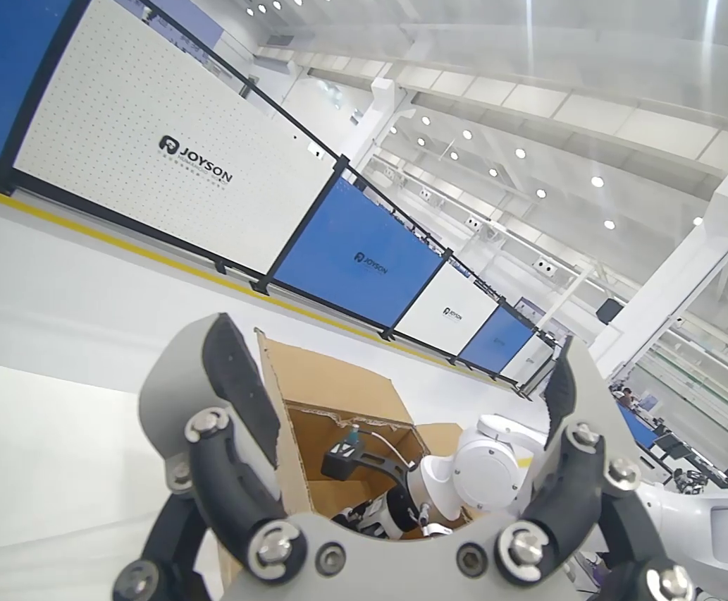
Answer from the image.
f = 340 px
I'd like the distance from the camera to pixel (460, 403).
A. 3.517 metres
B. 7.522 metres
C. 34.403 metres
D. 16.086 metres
A

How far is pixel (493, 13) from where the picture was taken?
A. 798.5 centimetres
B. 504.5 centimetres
A

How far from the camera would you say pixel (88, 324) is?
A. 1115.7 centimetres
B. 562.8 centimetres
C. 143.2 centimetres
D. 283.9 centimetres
C

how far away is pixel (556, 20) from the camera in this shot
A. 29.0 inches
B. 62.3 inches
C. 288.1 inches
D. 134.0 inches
C

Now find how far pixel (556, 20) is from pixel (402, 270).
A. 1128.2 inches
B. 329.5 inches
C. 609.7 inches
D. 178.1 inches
B

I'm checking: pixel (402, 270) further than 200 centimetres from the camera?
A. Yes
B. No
A

